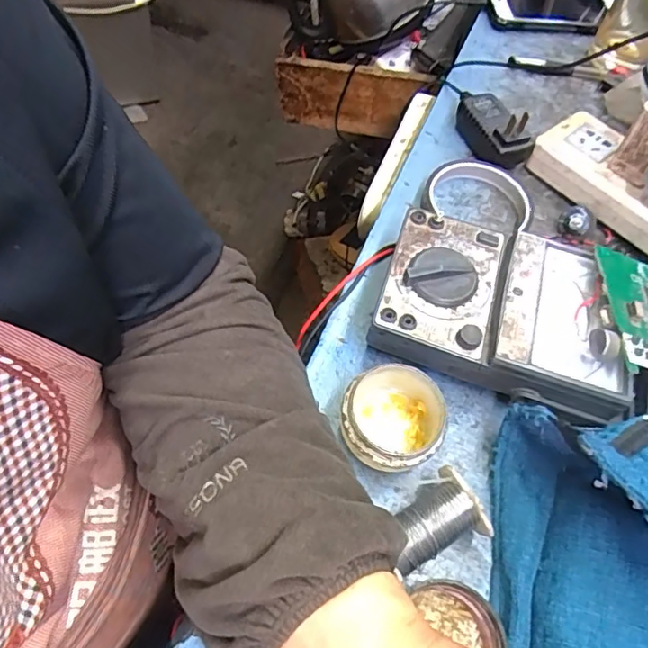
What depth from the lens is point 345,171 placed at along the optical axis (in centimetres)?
161.5

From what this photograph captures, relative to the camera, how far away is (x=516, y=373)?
1.137 ft

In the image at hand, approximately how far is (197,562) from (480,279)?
250mm

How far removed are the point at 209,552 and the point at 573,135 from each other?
0.438 metres

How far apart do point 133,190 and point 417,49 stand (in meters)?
0.599

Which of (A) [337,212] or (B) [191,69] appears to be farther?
(B) [191,69]

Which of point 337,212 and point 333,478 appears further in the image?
point 337,212

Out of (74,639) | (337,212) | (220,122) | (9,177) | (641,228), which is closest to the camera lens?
(9,177)

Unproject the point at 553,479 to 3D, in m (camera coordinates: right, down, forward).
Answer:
(0.142, 0.096, 0.348)

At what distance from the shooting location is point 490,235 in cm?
40.3

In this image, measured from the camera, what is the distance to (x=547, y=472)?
35.1 cm

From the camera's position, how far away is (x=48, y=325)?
0.779 feet

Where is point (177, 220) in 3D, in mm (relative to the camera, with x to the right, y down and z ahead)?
(-78, -56, 300)

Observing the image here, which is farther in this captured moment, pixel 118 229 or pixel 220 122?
pixel 220 122

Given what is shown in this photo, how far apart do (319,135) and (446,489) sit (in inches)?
57.28

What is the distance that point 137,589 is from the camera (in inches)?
15.09

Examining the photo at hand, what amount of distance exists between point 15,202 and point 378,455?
22.2 cm

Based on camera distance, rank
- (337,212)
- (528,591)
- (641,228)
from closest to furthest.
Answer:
(528,591) < (641,228) < (337,212)

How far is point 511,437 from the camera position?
0.354m

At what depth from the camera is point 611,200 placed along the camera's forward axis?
455mm

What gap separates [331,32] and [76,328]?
66.8cm

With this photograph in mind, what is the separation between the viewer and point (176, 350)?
305 mm

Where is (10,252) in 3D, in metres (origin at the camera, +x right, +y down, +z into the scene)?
(-0.117, -0.027, 0.209)
